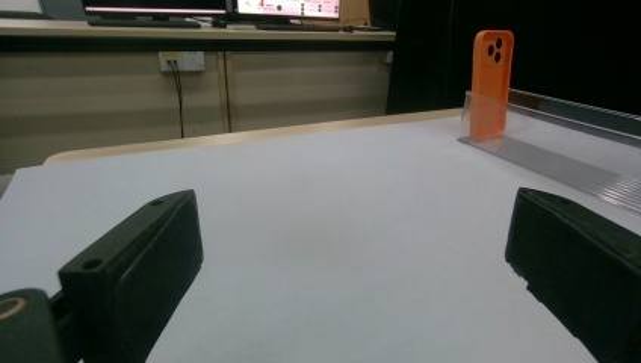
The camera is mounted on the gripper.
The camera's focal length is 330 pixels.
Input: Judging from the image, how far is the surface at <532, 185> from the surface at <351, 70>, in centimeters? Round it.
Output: 153
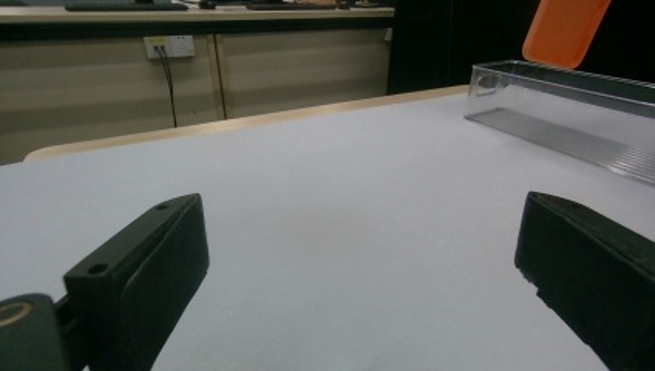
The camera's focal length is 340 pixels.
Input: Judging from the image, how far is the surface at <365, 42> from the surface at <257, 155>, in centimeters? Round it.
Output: 160
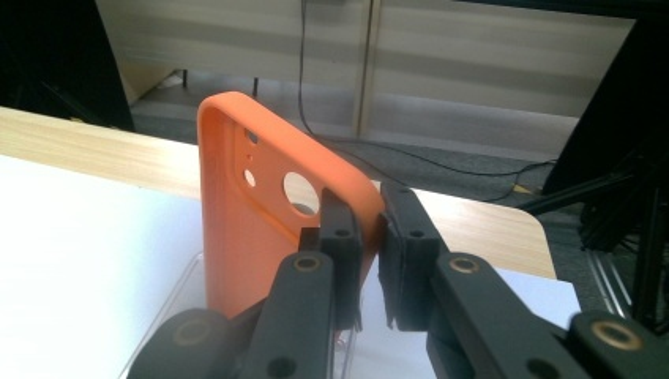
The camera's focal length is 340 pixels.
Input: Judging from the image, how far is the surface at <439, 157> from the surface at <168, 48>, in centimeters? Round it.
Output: 129
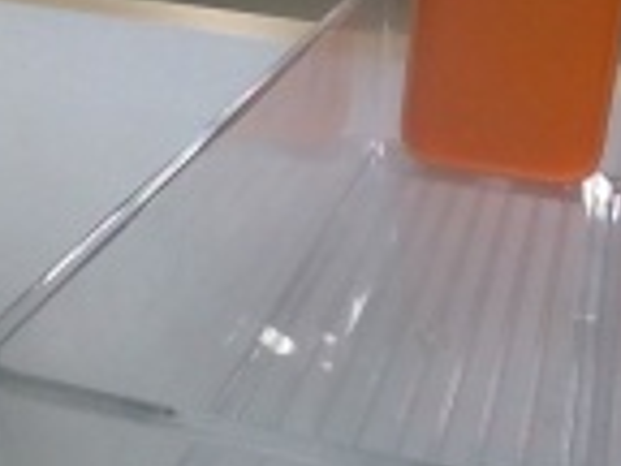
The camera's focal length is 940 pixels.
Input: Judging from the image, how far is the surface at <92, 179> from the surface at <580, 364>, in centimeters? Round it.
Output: 19
